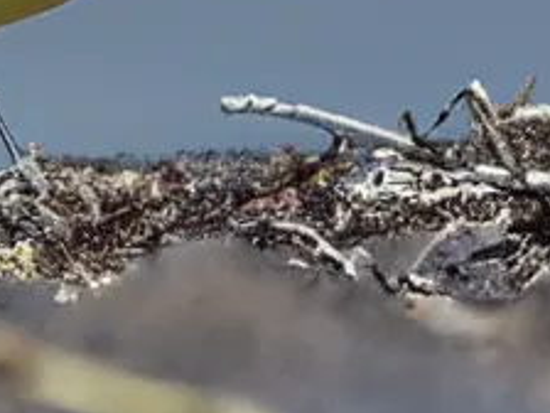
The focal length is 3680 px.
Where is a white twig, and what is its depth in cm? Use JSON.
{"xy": [320, 121], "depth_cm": 65.8}
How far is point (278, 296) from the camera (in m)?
0.54
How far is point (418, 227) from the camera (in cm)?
64.1
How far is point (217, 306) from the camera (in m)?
0.53
